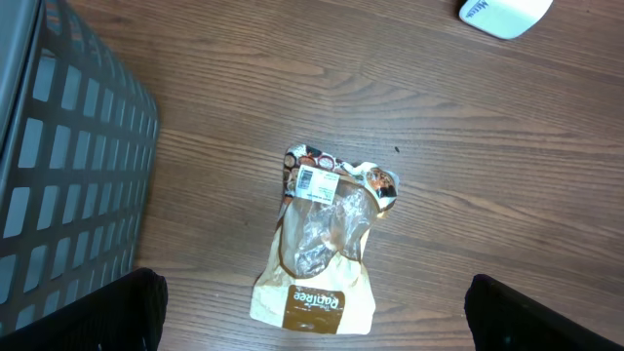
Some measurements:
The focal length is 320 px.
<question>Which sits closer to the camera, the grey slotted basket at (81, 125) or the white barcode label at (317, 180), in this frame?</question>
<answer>The grey slotted basket</answer>
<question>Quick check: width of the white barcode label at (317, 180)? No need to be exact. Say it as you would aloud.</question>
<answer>Five centimetres</answer>
